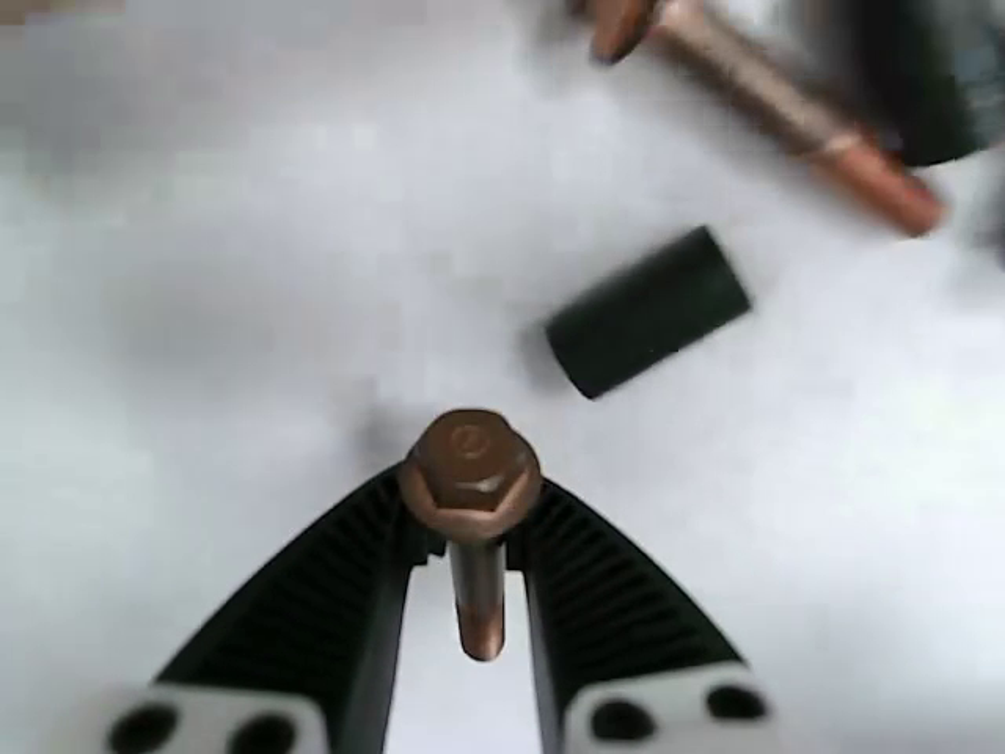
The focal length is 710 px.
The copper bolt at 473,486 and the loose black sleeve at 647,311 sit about 48 mm from each other.
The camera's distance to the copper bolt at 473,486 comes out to 100 mm.
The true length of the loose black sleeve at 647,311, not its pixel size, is 35 mm.
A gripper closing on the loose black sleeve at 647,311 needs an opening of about 19 mm.
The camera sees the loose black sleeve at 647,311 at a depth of 126 mm.
